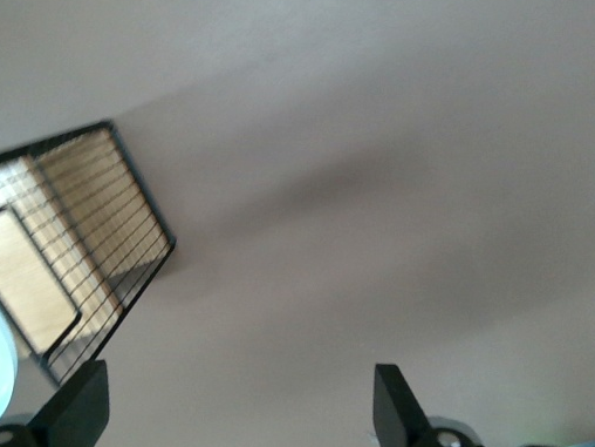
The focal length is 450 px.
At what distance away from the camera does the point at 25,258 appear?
1.157ft

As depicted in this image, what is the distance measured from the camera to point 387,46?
43.2 cm

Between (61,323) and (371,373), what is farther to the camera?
(371,373)

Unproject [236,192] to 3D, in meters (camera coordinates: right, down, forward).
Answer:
(-0.067, -0.033, 0.492)

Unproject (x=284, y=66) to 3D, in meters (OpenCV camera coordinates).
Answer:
(-0.014, -0.155, 0.442)

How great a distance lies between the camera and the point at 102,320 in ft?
1.217

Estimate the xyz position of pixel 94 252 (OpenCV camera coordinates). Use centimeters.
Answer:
(-17.6, 2.5, 38.4)

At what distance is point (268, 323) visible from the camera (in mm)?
550

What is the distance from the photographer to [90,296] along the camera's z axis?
14.09 inches

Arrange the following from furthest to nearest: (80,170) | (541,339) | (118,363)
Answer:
1. (118,363)
2. (541,339)
3. (80,170)

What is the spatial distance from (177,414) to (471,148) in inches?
19.52

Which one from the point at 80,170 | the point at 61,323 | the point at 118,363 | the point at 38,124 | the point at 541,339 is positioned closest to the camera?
the point at 61,323

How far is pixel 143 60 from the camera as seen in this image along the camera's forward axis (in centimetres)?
44.4

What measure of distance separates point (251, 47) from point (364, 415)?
468 millimetres

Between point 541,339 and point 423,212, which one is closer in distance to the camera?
point 423,212

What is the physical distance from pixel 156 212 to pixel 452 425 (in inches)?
18.01

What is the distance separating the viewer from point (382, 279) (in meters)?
0.523

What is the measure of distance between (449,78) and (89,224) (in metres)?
0.361

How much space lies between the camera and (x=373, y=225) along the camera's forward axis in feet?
1.639

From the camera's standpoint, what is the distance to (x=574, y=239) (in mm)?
498

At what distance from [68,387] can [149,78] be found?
1.269 ft

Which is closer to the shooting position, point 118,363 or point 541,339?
point 541,339

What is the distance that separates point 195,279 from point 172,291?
33mm
